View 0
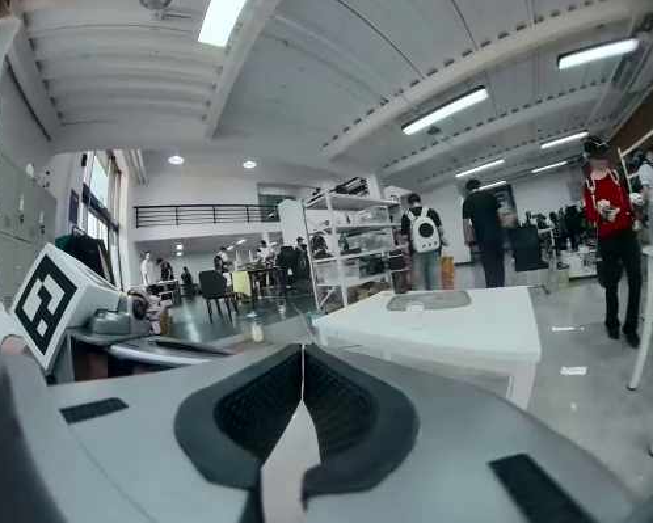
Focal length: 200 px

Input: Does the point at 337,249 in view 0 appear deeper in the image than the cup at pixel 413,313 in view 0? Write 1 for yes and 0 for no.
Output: 1
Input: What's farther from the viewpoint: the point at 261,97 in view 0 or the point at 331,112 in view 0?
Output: The point at 331,112 in view 0 is more distant.
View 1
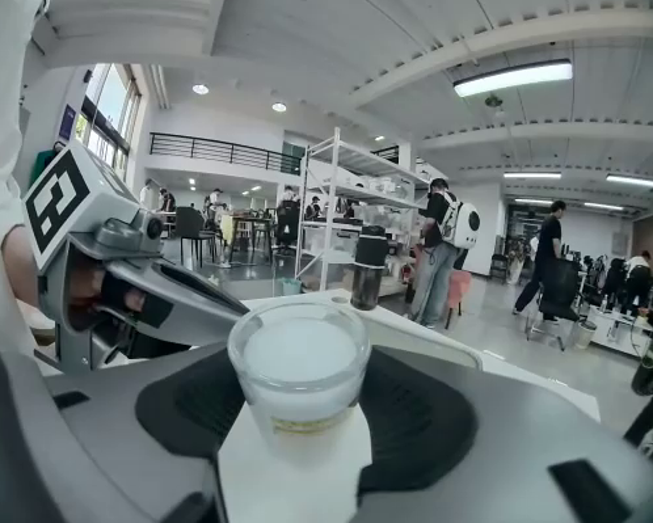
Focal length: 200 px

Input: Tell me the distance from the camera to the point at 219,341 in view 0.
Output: Roughly 6.9 feet.
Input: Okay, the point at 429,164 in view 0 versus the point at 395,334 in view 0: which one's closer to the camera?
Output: The point at 395,334 in view 0 sits closer.
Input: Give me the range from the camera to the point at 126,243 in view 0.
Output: About 14.4 feet from the camera.
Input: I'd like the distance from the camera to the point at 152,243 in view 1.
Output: Close to 0.4 feet.
